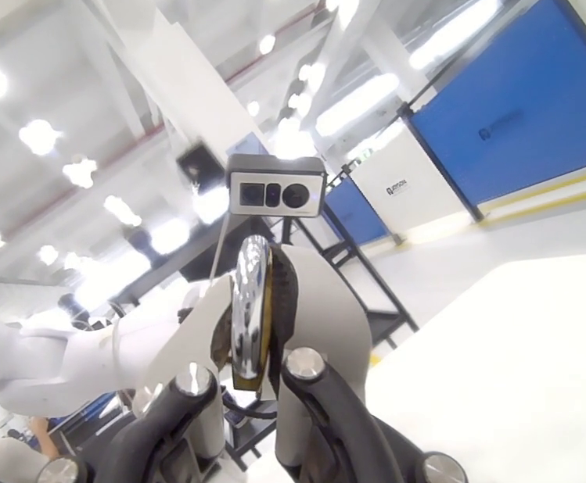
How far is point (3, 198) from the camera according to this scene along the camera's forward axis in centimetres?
438.6

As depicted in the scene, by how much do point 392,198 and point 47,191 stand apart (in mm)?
4323

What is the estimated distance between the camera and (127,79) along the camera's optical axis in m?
4.27

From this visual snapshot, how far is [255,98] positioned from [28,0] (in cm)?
291.6

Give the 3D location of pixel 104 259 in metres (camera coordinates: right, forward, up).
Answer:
(-2.713, 5.174, -0.249)

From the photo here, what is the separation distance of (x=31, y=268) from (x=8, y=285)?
1.256 feet

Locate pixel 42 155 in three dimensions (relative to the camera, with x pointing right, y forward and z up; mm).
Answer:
(-3002, 4339, 1036)

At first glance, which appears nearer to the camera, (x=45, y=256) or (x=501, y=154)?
(x=501, y=154)

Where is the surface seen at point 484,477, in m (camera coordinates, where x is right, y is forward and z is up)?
(0.169, 0.313, -0.206)

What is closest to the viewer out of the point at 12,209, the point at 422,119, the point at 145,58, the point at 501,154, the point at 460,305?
the point at 460,305

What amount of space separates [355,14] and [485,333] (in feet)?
17.30

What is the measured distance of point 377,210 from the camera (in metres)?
4.26

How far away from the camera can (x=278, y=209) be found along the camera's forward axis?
257mm

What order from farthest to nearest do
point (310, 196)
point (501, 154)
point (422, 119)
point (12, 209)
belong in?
point (12, 209) → point (422, 119) → point (501, 154) → point (310, 196)

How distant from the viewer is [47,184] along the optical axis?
4676 mm

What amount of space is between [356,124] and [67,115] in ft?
12.12

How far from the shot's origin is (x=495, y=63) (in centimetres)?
230.9

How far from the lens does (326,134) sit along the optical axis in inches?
221.87

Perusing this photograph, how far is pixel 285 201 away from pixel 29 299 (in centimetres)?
607.1

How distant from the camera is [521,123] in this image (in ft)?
7.90

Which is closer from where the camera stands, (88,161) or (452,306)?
(452,306)

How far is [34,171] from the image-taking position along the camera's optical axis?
441.9cm

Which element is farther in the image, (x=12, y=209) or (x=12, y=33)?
(x=12, y=209)
